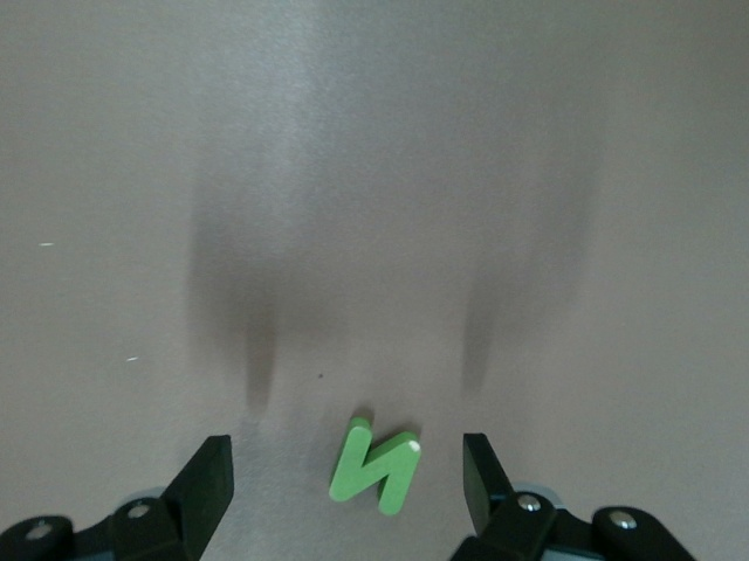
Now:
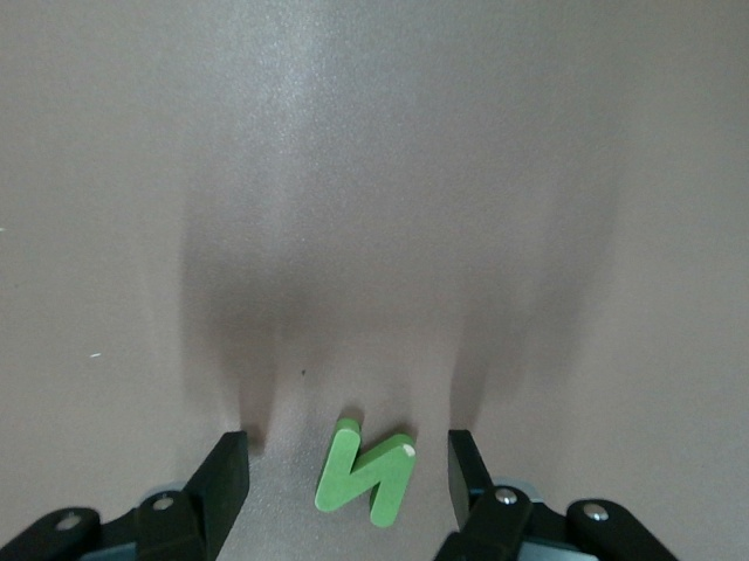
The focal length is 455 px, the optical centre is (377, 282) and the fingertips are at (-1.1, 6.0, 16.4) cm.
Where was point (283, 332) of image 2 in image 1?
[293, 336]
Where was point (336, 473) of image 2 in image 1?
[349, 467]
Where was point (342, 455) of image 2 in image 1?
[355, 450]
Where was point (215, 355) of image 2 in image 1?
[223, 356]
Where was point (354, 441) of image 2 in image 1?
[365, 438]
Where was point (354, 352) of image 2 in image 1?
[364, 356]
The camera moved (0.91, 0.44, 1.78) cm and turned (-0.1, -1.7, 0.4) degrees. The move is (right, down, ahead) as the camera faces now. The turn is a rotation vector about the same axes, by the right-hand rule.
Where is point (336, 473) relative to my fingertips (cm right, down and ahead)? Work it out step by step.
Same point in image 1: (349, 467)
Lens distortion: small
With the camera's turn undone = (349, 467) rotated by (0.1, 1.7, -0.4) degrees = (364, 466)
Parallax in x = 364 − 336 = 28 px
Pixels from centre = 364 − 377 = -13 px
Depth = (focal length × move right − pixels from centre × move ahead) / parallax = (455 × 0.91 − (-13) × 1.78) / 28 = (414.05 − (-23.14)) / 28 = 437.19 / 28 = 15.6 cm
Right of the camera = (x − centre x) × depth / focal length = (336 − 377) × 15.6 / 455 = -1.4 cm
Down from the camera = (y − centre y) × depth / focal length = (473 − 282) × 15.6 / 455 = 6.5 cm
From the fingertips = (right, down, depth) − fingertips = (-1.4, 6.5, 15.6) − (-1.1, 6.0, 16.4) = (-0.3, 0.5, -0.8) cm
Between the fingers? yes
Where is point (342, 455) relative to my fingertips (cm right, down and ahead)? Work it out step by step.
Same point in image 1: (355, 450)
Lens distortion: small
With the camera's turn undone = (355, 450) rotated by (0.1, 1.7, -0.4) degrees = (370, 449)
Parallax in x = 370 − 342 = 28 px
Pixels from centre = 370 − 377 = -7 px
Depth = (focal length × move right − pixels from centre × move ahead) / parallax = (455 × 0.91 − (-7) × 1.78) / 28 = (414.05 − (-12.46)) / 28 = 426.51 / 28 = 15.2 cm
Right of the camera = (x − centre x) × depth / focal length = (342 − 377) × 15.2 / 455 = -1.2 cm
Down from the camera = (y − centre y) × depth / focal length = (455 − 282) × 15.2 / 455 = 5.8 cm
From the fingertips = (right, down, depth) − fingertips = (-1.2, 5.8, 15.2) − (-1.1, 6.0, 16.4) = (-0.1, -0.2, -1.2) cm
Between the fingers? yes
